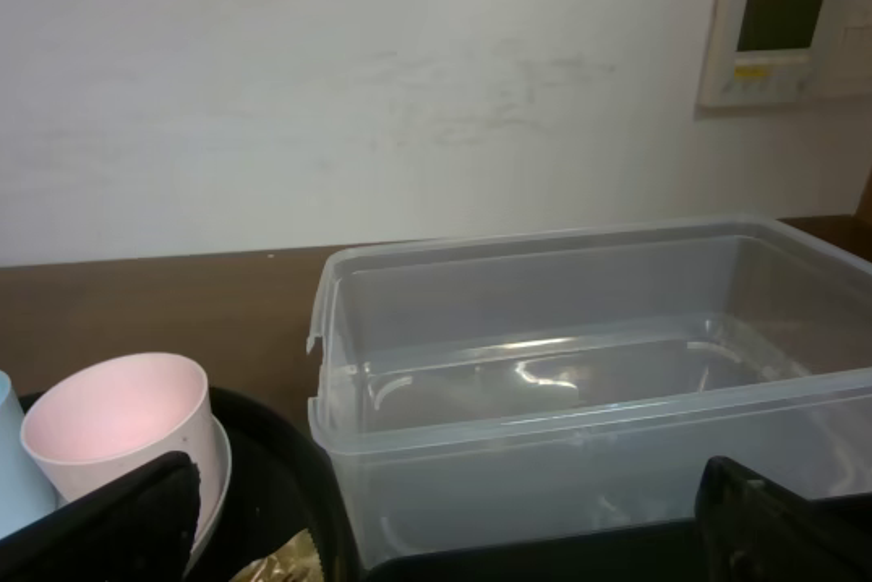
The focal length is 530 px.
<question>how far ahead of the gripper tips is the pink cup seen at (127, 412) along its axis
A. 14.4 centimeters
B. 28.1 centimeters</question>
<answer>A. 14.4 centimeters</answer>
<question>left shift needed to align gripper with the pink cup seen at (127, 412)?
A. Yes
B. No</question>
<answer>A. Yes</answer>
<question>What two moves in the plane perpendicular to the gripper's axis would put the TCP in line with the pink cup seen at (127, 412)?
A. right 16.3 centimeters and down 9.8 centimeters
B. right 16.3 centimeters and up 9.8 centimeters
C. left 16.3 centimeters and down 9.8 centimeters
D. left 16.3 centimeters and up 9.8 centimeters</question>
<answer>C. left 16.3 centimeters and down 9.8 centimeters</answer>
